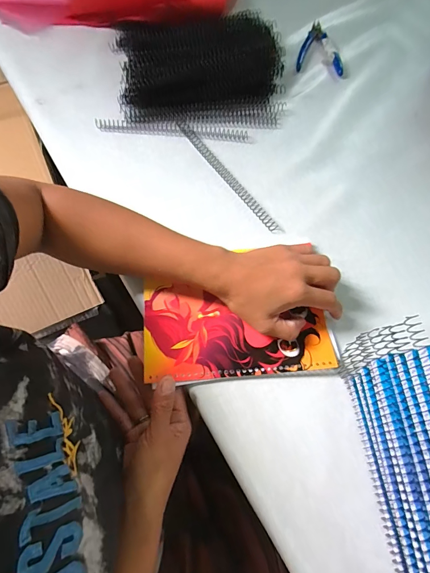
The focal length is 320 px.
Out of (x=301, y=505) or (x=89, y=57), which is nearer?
(x=301, y=505)

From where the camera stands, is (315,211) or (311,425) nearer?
(311,425)

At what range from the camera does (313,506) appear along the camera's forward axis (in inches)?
11.92

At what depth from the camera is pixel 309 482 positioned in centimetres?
30.8

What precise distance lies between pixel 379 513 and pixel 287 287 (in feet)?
0.723

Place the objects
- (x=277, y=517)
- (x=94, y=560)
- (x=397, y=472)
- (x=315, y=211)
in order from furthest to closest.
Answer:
(x=315, y=211), (x=277, y=517), (x=397, y=472), (x=94, y=560)

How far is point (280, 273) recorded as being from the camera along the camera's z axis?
0.317 m

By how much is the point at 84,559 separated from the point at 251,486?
153 mm

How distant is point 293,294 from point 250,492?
19.2 cm

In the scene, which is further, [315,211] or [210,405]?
[315,211]

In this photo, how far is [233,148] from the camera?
447 millimetres

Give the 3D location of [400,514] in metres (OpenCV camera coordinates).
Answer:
(0.154, 0.189, 0.272)

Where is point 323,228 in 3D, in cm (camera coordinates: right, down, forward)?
(13.6, -7.3, 40.8)

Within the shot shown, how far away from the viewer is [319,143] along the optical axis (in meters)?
0.454

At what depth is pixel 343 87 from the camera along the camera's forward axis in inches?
19.41

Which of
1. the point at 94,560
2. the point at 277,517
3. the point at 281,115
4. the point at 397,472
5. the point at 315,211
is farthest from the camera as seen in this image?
the point at 281,115

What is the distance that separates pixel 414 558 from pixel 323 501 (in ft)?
0.244

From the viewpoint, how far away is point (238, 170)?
431 mm

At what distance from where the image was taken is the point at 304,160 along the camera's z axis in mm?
442

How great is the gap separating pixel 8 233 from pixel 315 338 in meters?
0.304

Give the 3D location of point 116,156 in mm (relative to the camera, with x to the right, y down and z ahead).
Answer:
(-136, -179, 444)

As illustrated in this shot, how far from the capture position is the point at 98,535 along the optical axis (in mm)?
239

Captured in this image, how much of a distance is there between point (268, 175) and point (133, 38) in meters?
0.301
